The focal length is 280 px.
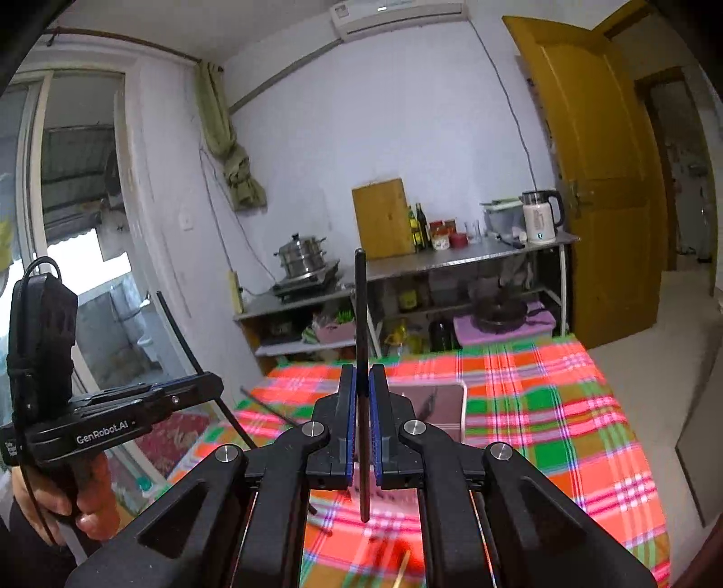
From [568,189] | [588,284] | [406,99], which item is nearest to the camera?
[568,189]

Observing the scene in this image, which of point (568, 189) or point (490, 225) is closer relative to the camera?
point (568, 189)

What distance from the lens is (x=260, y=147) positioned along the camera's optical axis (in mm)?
1575

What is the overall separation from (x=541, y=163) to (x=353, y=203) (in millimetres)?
1214

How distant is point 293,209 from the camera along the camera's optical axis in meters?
1.704

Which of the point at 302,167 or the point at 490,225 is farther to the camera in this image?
the point at 302,167

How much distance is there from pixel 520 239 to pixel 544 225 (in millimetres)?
164

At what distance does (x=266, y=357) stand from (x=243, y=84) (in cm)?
190.9

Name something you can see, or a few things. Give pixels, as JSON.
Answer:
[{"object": "window", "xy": [68, 225]}]

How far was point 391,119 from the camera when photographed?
1378 mm

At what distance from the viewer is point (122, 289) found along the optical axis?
2501 millimetres

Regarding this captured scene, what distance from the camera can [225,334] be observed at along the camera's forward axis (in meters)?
1.408

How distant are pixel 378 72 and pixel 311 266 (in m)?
1.287

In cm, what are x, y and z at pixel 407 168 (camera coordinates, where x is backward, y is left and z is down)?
(-147.2, -28.1, -78.9)

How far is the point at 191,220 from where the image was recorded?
49.01 inches

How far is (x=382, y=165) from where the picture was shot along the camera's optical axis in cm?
149.6

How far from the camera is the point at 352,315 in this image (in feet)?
4.572

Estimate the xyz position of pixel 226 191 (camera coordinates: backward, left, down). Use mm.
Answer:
(-1531, 854, -718)
